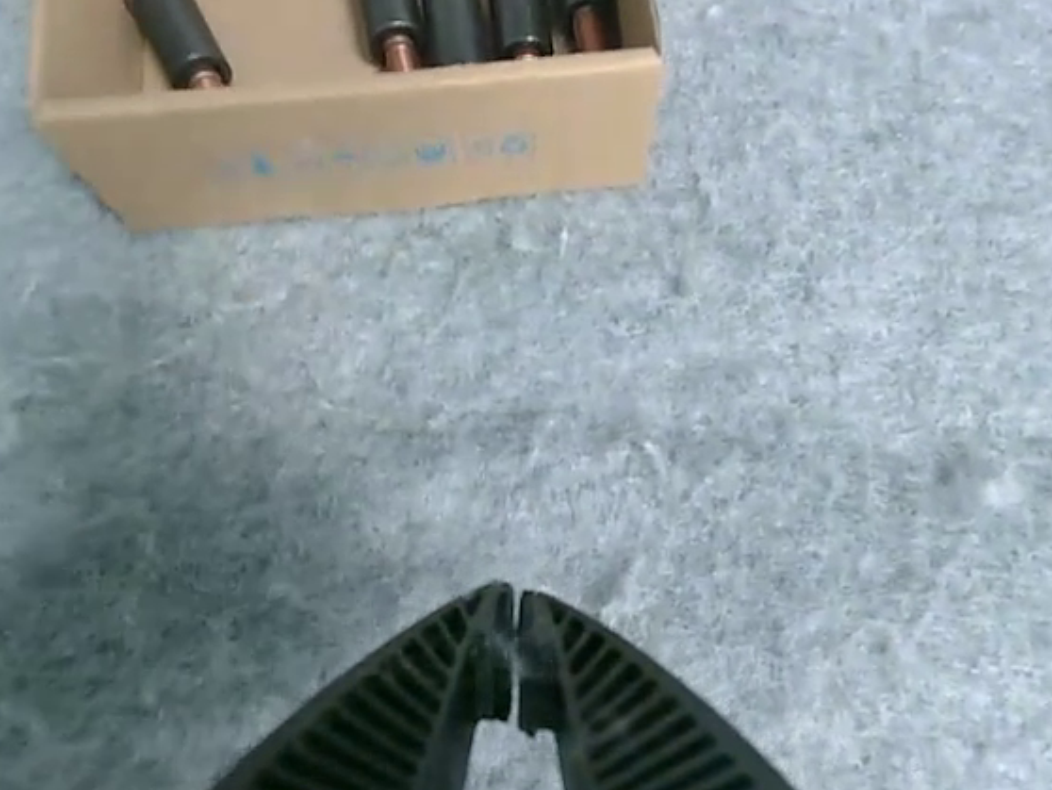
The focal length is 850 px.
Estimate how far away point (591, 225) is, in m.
0.25
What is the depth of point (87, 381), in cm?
23.4
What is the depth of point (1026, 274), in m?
0.25
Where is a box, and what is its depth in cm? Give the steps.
Pixel: (347, 155)
Edges: (31, 113), (655, 113)
Size in the image = 655 - 31 = 624 px
Real size ≈ 15.2 cm
Depth = focal length * real size / size in the image = 850 * 15.2 / 624 = 20.7 cm
